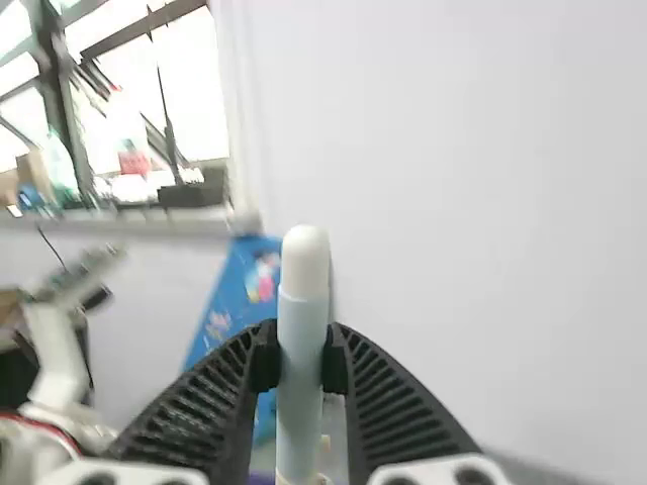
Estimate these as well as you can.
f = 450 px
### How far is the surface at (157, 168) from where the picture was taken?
94.8 centimetres

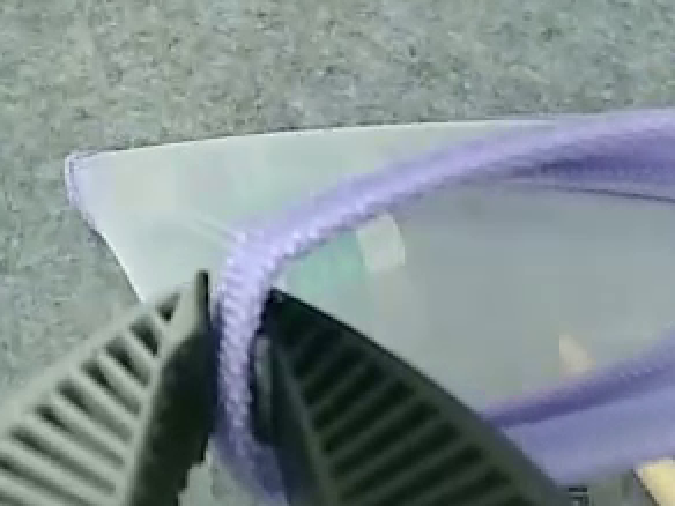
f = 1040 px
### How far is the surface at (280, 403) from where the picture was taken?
11.9 centimetres

